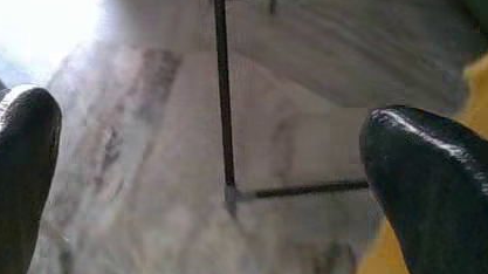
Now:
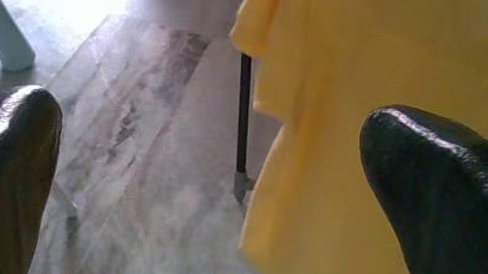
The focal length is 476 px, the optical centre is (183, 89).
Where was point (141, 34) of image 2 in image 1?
[113, 57]
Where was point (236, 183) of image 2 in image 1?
[227, 197]
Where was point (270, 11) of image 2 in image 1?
moved
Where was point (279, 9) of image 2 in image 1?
moved
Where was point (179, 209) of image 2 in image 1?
[173, 229]
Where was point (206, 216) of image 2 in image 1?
[201, 233]
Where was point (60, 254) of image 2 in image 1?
out of view
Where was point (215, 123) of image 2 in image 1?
[199, 138]
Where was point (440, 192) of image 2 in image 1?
on the gripper
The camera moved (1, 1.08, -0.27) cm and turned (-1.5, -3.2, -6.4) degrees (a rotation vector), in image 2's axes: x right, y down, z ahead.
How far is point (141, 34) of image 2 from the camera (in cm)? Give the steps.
In image 1: (113, 57)
Lens distortion: small
With the camera's turn undone = (113, 57) rotated by (1.5, 3.2, 6.4) degrees = (144, 39)
Shift in y = 39 − 34 = 5 px, too small to triangulate
Estimated depth ≈ 114.7 cm
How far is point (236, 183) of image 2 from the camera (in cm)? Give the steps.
In image 1: (227, 197)
Lens distortion: small
With the camera's turn undone = (227, 197) rotated by (1.5, 3.2, 6.4) degrees = (242, 190)
Shift in y = 190 − 183 = 7 px, too small to triangulate
Estimated depth ≈ 86.9 cm
